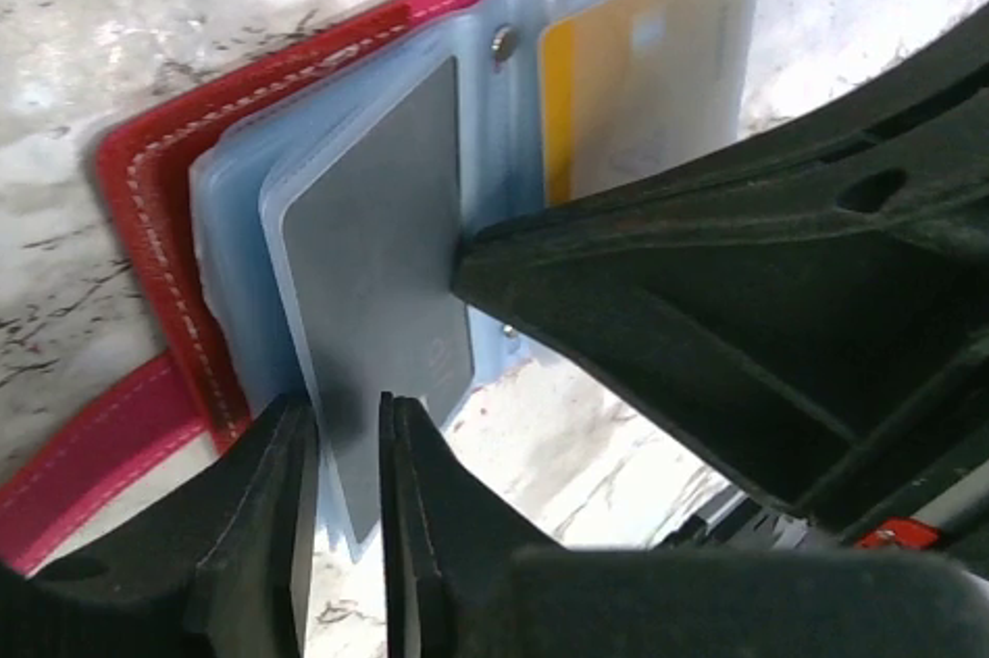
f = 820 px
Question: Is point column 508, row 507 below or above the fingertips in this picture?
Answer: Point column 508, row 507 appears below the fingertips in the picture.

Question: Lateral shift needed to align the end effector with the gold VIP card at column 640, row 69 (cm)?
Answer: My estimate is 6 centimetres right.

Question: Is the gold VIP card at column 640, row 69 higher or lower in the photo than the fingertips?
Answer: In the photo, the gold VIP card at column 640, row 69 appears higher than the fingertips.

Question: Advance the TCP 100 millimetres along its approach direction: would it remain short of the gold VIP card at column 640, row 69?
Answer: No.

